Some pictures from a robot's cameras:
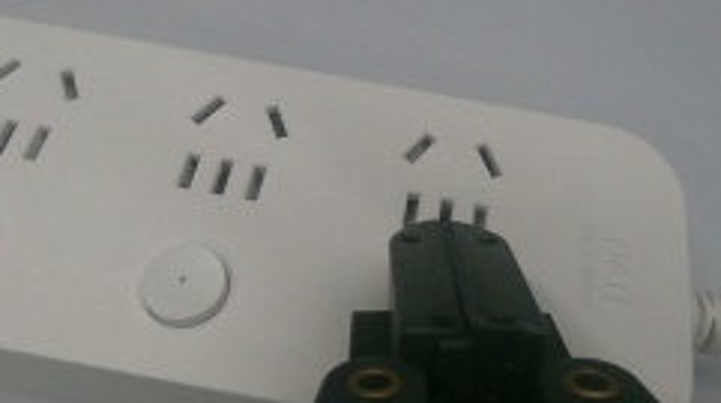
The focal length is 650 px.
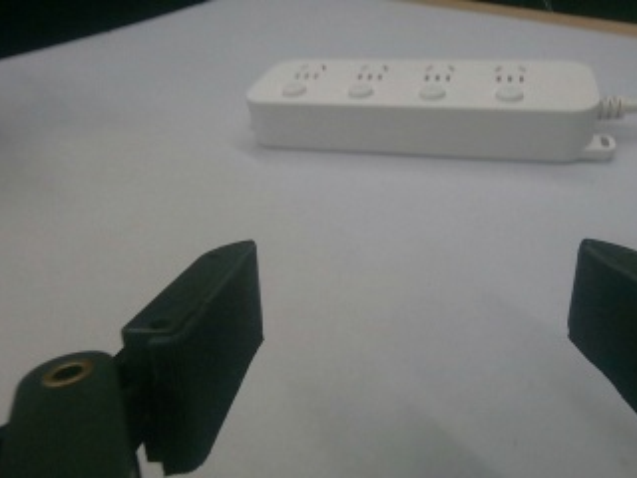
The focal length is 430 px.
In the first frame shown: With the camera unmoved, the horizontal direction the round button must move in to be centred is right.
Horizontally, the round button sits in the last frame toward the right.
